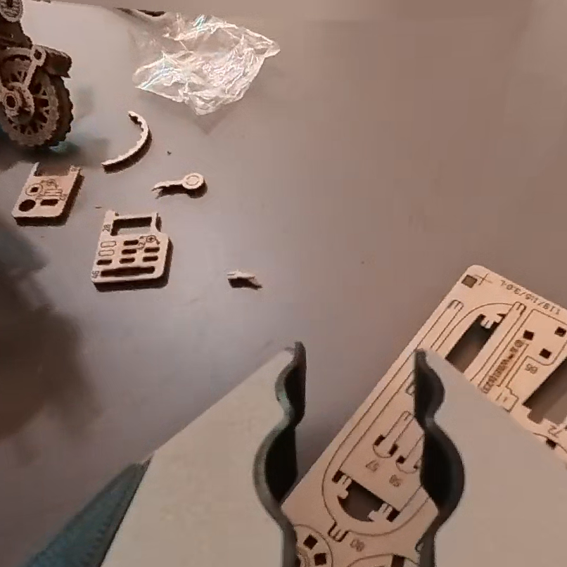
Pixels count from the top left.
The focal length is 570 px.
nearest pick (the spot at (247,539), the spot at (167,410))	The spot at (247,539).
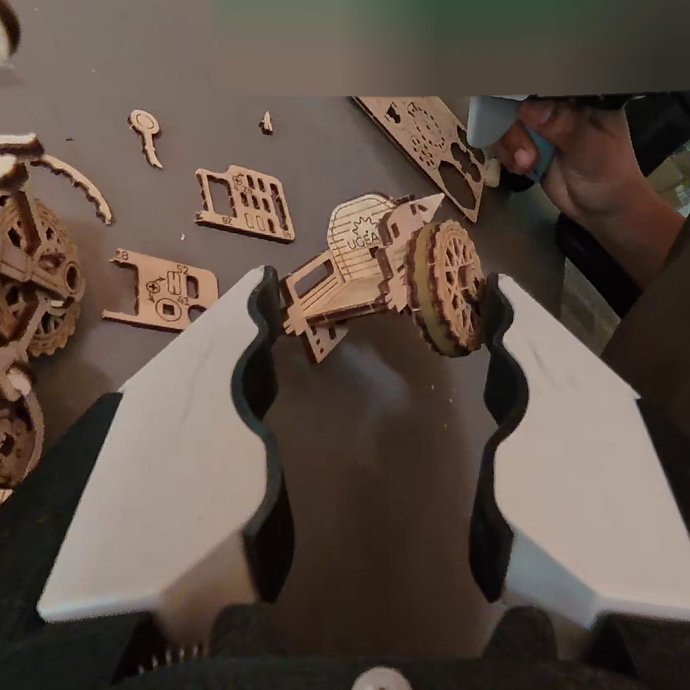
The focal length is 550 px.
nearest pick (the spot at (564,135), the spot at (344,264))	The spot at (344,264).
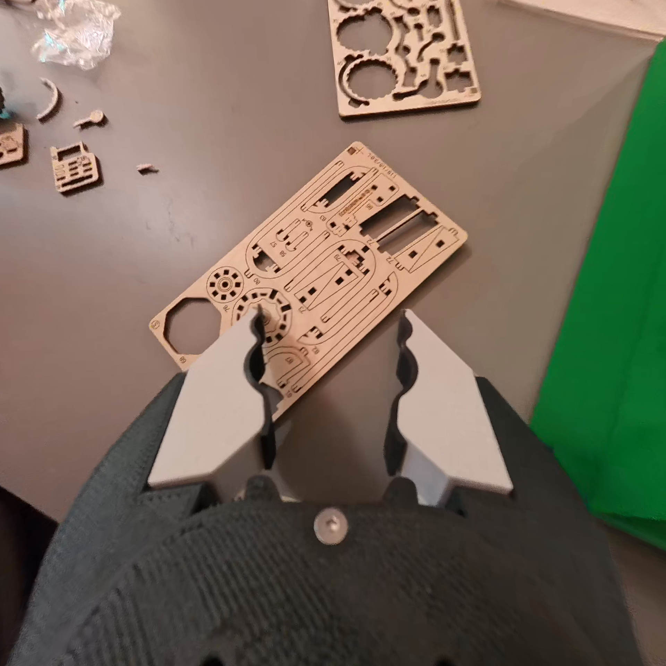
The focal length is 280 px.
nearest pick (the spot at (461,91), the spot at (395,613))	The spot at (395,613).
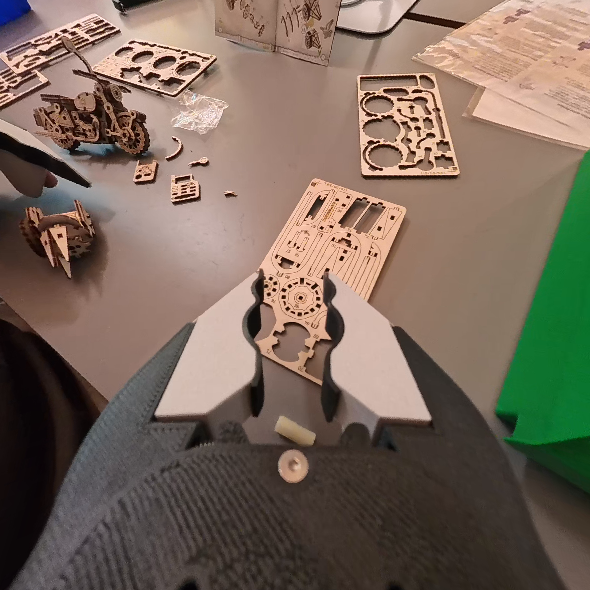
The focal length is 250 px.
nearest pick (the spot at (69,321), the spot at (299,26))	The spot at (69,321).
